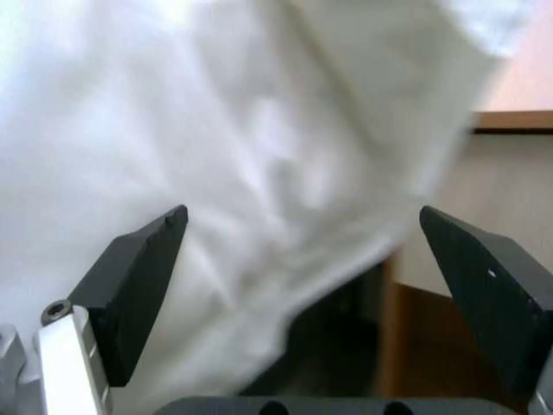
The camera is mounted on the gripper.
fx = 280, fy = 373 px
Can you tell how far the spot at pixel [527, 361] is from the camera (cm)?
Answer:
About 7.3 centimetres
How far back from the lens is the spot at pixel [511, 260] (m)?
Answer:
About 0.084 metres
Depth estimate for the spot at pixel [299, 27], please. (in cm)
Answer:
About 17.0 centimetres
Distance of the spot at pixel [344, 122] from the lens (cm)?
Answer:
About 20.5 centimetres
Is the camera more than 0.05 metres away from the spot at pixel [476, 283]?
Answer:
Yes
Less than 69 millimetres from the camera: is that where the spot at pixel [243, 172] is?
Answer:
No
